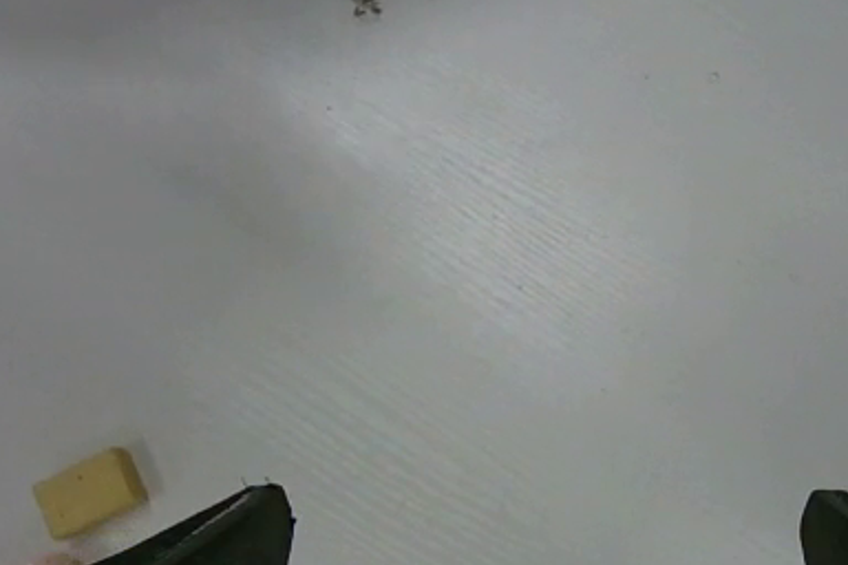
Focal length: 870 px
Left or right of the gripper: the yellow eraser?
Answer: Left
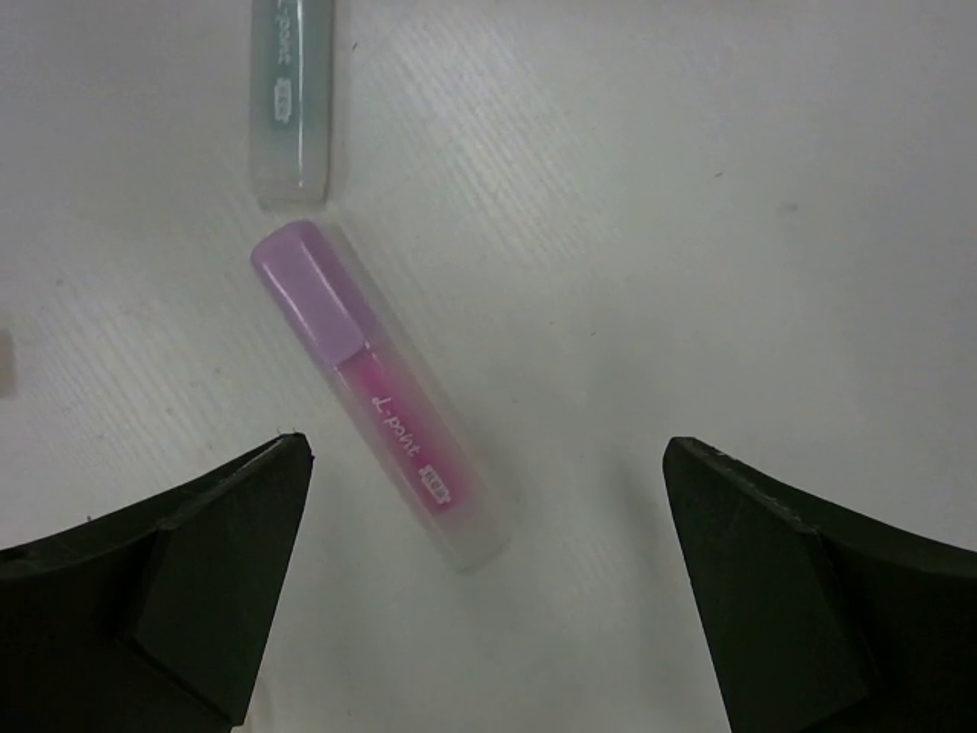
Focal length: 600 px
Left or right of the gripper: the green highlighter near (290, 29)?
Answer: Left
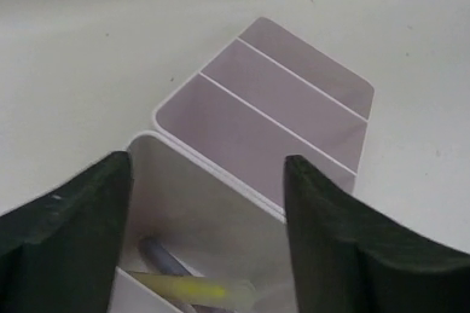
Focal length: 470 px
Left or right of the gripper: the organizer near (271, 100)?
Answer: Right
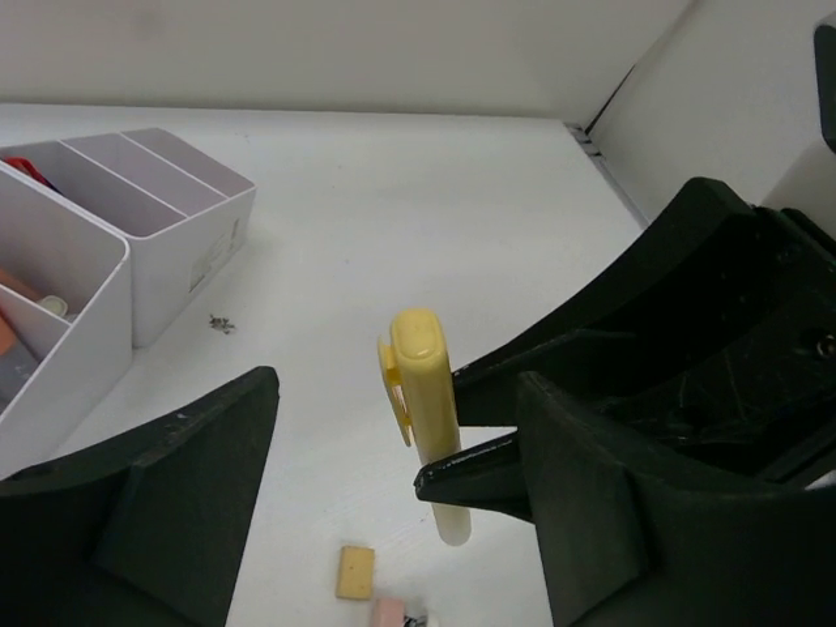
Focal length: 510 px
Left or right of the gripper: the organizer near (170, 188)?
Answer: Left
